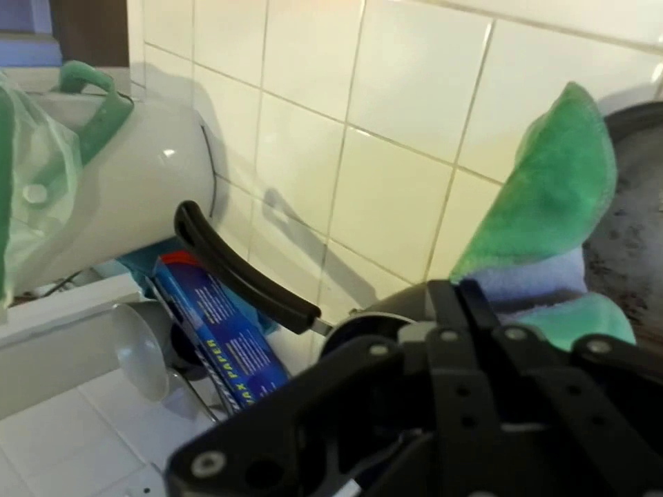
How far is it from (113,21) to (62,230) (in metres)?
2.413

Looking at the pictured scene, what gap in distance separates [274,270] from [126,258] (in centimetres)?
19.8

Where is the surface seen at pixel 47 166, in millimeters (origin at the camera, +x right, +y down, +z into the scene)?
(-230, -67, 429)

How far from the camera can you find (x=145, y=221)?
1.809ft

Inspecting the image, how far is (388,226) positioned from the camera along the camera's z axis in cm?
44.7

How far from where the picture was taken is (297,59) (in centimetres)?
46.8

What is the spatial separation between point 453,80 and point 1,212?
1.210ft

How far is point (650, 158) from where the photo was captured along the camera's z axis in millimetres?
293

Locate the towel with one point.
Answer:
(546, 199)

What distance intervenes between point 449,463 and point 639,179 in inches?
11.49

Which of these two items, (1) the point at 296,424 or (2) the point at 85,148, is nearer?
(1) the point at 296,424

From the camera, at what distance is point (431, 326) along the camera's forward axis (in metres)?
0.135

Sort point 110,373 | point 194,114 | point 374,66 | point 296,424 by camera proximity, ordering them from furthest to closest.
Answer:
point 110,373 → point 194,114 → point 374,66 → point 296,424

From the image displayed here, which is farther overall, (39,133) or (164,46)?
(164,46)

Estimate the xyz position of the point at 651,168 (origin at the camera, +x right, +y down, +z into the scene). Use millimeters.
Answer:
(193, -48, 294)

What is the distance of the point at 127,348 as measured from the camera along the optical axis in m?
0.753

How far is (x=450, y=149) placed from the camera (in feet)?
1.264

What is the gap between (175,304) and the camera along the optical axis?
611mm
